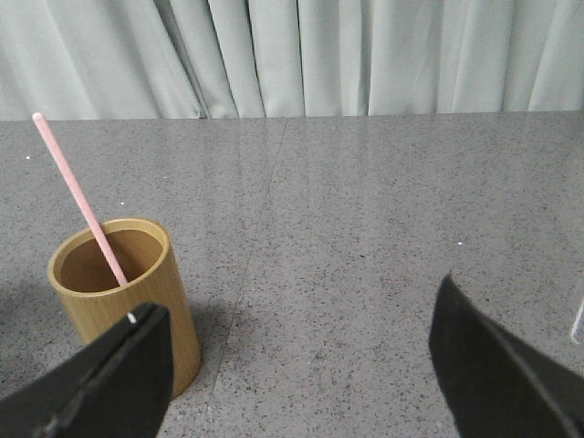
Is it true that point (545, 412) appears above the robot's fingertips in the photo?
No.
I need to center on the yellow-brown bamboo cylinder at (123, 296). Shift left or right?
left
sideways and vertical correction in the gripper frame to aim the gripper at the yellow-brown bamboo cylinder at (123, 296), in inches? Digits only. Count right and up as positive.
(-4.3, -3.2)
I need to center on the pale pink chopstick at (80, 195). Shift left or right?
left
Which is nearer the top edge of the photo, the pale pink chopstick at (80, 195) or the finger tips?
The pale pink chopstick at (80, 195).
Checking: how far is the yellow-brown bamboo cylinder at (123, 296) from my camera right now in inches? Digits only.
11.3
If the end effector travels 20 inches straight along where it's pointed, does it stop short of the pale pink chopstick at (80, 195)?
No.
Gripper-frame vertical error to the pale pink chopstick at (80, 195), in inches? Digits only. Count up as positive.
-1.4
